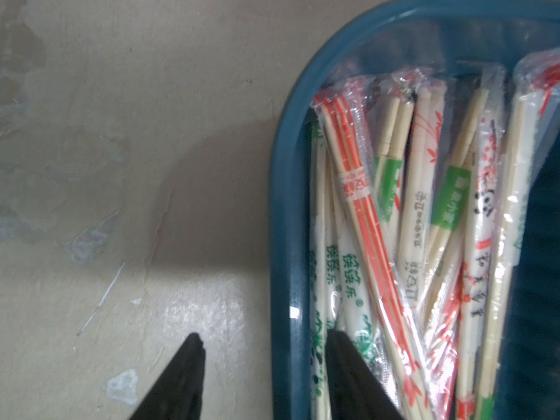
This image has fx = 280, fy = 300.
Question: Need depth of the spot at pixel column 168, row 197 from the camera.
Answer: about 13.2 centimeters

Question: What's the spatial distance between the spot at pixel column 145, row 8 and the spot at pixel column 550, row 67?
Answer: about 16.8 centimeters

Question: Distance of the spot at pixel column 4, row 302 relative to the spot at pixel column 532, row 211?
Answer: about 26.4 centimeters

Question: Give me the range from the camera to the spot at pixel column 532, row 211.
Answer: about 15.5 centimeters

Question: Say the depth of the spot at pixel column 550, row 67.
Answer: about 11.0 centimeters

